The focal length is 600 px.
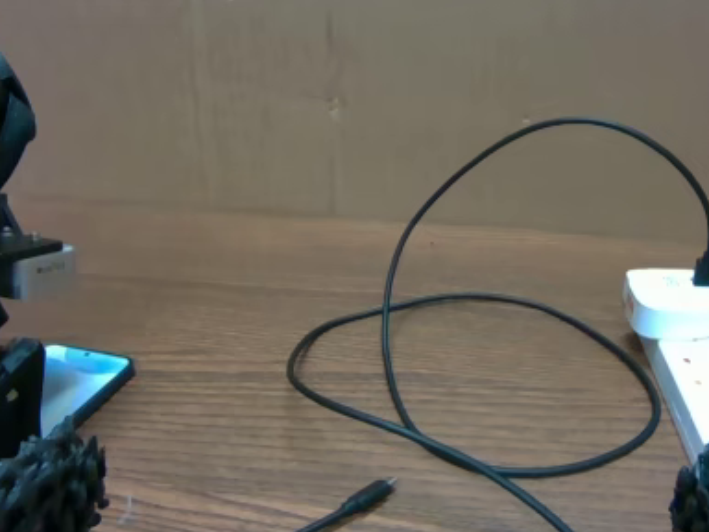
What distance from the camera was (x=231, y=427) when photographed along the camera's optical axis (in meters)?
0.369

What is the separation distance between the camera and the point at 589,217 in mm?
585

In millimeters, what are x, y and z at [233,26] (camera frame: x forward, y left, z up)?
(592, 117, 235)

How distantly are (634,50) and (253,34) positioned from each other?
0.359 m

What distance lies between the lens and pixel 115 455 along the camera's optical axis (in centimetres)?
35.5

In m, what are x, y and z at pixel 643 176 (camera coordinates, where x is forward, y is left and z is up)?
(0.556, -0.280, 0.087)

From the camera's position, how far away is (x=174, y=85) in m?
0.632

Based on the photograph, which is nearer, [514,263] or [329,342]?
[329,342]

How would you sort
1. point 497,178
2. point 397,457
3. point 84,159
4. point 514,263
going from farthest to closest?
point 84,159 > point 497,178 > point 514,263 > point 397,457

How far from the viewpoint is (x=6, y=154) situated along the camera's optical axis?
0.282 meters

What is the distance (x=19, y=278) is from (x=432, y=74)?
1.291 ft

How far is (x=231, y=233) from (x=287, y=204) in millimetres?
71

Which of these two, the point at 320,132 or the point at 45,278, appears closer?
the point at 45,278

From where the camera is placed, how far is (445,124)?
1.907ft

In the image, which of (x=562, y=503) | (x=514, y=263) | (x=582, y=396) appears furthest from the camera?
(x=514, y=263)

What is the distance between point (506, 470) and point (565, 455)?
1.48 inches

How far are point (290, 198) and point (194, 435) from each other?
1.109 feet

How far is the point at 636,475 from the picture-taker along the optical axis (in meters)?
0.316

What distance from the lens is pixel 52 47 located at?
2.121 ft

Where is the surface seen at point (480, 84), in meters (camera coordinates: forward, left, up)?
(0.557, -0.121, 0.173)

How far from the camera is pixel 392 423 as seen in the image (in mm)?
350

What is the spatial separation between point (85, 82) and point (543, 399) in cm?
56.5

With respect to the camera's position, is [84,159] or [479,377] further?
[84,159]
